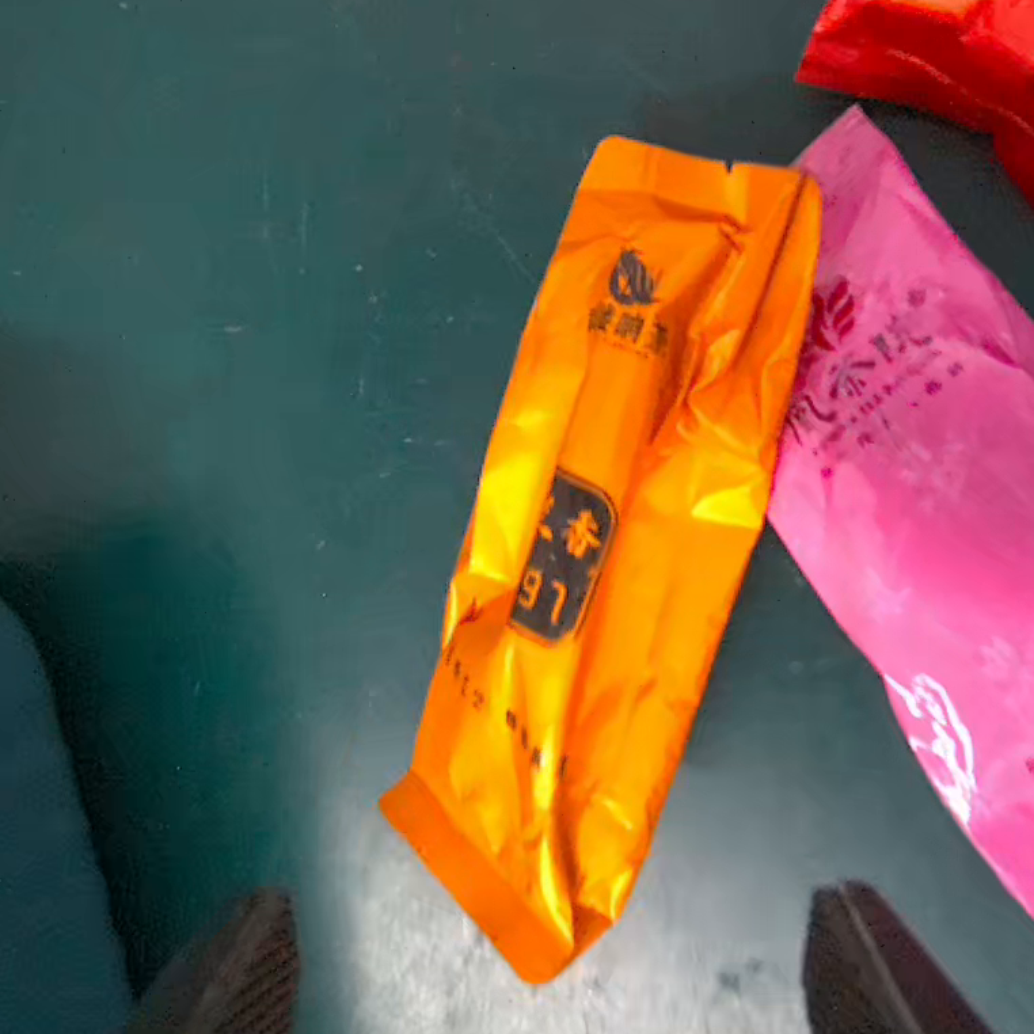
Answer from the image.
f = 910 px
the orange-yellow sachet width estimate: 4.9 cm
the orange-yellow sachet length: 13.6 cm
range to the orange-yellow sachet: 15.9 cm
